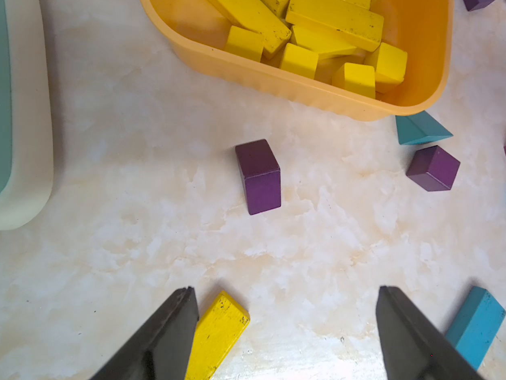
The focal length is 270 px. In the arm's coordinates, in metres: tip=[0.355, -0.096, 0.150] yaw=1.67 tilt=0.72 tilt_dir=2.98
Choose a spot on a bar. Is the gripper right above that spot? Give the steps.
Bar: at (216, 340)
Spot straight below the gripper: (248, 253)
Error right in the image ≈ -0.022 m
Error up in the image ≈ -0.054 m
Image right, in the arm's axes = (cos(yaw), sin(yaw)) = (cos(1.67), sin(1.67)) = (-0.099, 0.995)
Image up, in the arm's axes = (-sin(yaw), cos(yaw)) = (-0.995, -0.099)
Move = error right * image right + error up * image up = -0.022 * (-0.099, 0.995) + (-0.054) * (-0.995, -0.099) = (0.056, -0.017) m
Goal = tip + move = (0.355, -0.096) + (0.056, -0.017) = (0.411, -0.113) m
Distance to move = sqrt(0.056^2 + (-0.017)^2) = 0.059 m
Lined up (within 0.02 m)? 0.059 >= 0.02, so no
